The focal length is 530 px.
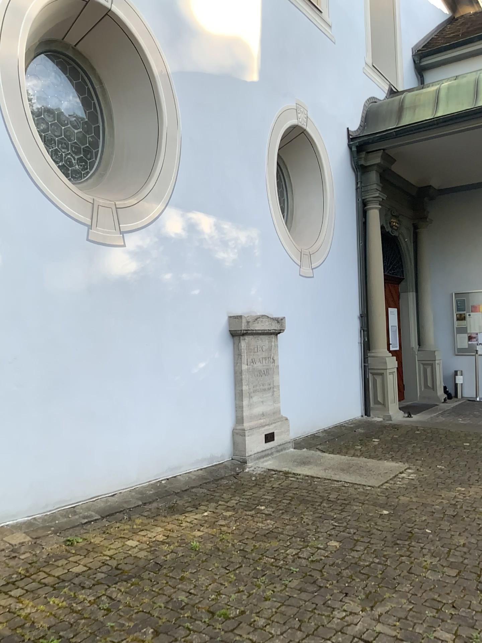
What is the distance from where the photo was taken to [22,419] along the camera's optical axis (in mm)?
3740

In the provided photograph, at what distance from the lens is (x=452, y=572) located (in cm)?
304

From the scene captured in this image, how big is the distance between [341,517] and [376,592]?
3.84 feet

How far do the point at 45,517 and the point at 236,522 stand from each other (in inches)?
53.9

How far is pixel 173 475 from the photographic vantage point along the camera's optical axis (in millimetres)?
4848

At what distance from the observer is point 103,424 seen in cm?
434

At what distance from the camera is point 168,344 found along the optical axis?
4.93m

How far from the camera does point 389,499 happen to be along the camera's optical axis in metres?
4.36

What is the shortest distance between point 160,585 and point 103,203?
2.97 meters

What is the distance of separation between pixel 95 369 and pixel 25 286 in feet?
2.91

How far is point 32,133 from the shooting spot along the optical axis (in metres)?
3.96

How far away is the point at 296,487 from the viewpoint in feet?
15.5

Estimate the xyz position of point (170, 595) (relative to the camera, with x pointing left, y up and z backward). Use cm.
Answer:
(36, -146, -278)

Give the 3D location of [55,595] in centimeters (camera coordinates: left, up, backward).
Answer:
(96, -146, -278)

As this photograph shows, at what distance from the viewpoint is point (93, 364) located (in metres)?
4.29

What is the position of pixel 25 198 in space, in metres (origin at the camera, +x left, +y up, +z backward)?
(1.55, 0.84, -3.86)

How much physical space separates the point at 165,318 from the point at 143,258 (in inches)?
23.2

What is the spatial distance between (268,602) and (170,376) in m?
2.52

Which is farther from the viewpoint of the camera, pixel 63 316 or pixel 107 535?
pixel 63 316
